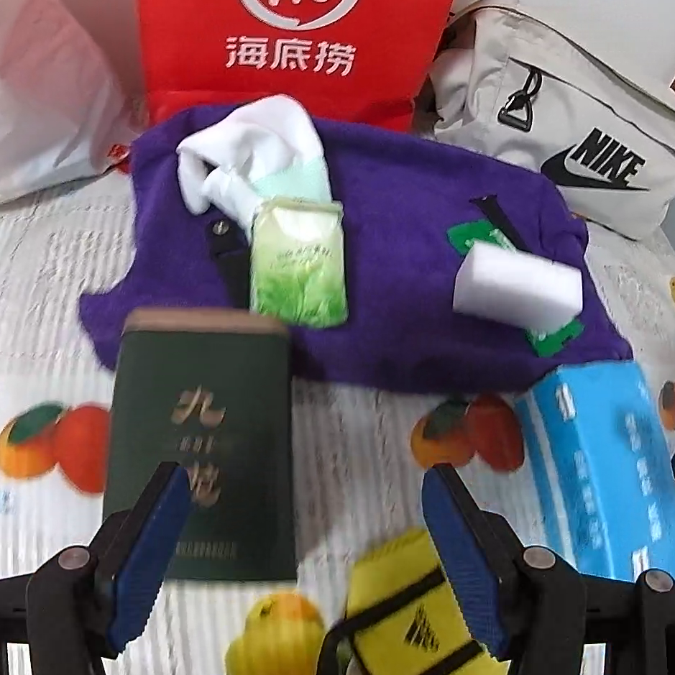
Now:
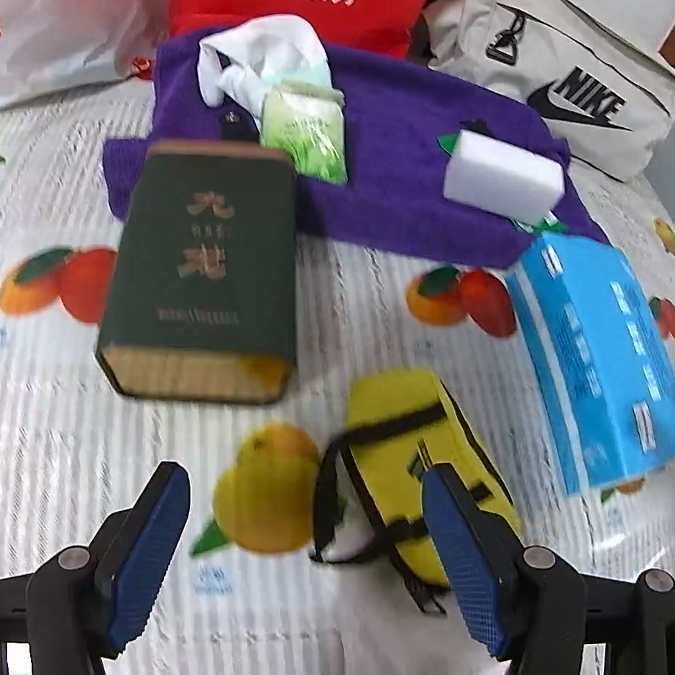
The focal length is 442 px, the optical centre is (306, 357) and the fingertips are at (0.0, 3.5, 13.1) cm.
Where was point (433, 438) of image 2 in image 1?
[431, 601]
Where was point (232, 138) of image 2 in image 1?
[219, 283]
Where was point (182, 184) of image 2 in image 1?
[167, 368]
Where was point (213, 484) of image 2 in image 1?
[225, 651]
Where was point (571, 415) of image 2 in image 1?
[571, 556]
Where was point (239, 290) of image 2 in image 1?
[234, 507]
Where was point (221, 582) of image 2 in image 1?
out of view
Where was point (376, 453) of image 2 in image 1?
[376, 630]
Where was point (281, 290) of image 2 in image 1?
[279, 493]
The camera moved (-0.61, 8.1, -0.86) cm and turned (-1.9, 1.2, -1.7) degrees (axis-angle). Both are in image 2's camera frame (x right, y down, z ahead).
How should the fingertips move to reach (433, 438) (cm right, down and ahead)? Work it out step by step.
In image 1: (431, 601)
Lens distortion: too large to triangulate
Depth by eye: about 20.7 cm
Right of the camera: about 6.2 cm
Down from the camera: about 4.0 cm
Offset = (right, down, depth) - fingertips = (6.2, 4.0, 20.7) - (0.0, 3.5, 13.1) = (6.2, 0.5, 7.6) cm
Is that point where the fingertips would close? no
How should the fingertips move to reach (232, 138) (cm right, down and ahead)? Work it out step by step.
In image 1: (219, 283)
Lens distortion: too large to triangulate
Depth by eye: about 28.5 cm
Right of the camera: about -5.3 cm
Down from the camera: about -15.6 cm
Offset = (right, down, depth) - fingertips = (-5.3, -15.6, 28.5) - (0.0, 3.5, 13.1) = (-5.3, -19.1, 15.4) cm
Is that point where the fingertips would close? no
